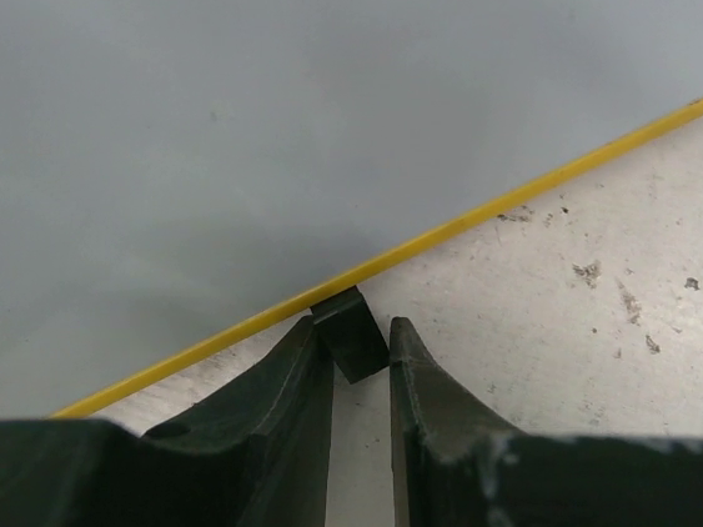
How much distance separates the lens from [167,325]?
153mm

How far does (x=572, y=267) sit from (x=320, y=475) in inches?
3.83

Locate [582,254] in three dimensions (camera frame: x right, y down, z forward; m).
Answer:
(0.069, -0.003, 0.158)

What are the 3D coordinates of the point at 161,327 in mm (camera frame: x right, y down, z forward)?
(-53, 18, 153)

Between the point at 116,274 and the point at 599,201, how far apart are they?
0.141 metres

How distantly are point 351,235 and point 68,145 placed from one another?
0.083 meters

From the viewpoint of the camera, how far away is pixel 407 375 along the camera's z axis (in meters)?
0.097

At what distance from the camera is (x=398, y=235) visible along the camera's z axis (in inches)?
6.12

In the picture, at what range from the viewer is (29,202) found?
15.3 centimetres

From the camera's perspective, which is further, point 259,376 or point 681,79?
point 681,79

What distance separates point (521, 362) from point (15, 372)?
5.63 inches

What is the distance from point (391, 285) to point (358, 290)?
0.043ft

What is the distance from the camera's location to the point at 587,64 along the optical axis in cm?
15.7

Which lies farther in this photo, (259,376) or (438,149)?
(438,149)

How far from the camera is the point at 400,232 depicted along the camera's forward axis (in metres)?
0.155

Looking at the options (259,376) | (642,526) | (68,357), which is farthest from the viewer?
(68,357)

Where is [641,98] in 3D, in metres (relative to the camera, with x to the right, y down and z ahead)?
(0.087, -0.050, 0.158)

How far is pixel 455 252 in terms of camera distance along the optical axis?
15.7 cm

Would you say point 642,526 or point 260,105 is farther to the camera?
point 260,105

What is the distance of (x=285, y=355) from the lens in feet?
0.359

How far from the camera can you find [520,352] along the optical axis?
0.156 m

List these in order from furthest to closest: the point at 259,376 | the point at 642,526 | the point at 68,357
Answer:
the point at 68,357
the point at 259,376
the point at 642,526

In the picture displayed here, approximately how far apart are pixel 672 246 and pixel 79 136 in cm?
17.6
